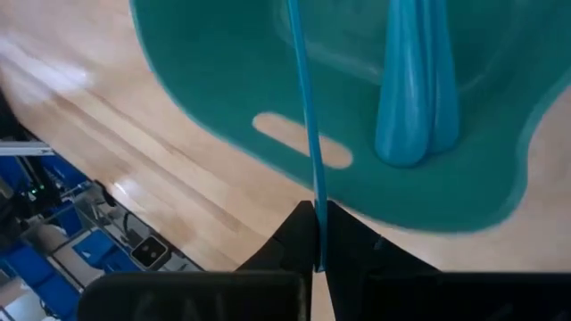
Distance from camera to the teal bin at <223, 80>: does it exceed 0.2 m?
No.
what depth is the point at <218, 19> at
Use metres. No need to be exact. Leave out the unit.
0.14
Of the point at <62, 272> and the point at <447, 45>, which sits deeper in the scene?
point at <62, 272>
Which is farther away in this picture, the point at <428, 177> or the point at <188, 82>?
point at <188, 82>
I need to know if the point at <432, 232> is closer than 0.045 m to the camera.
No.
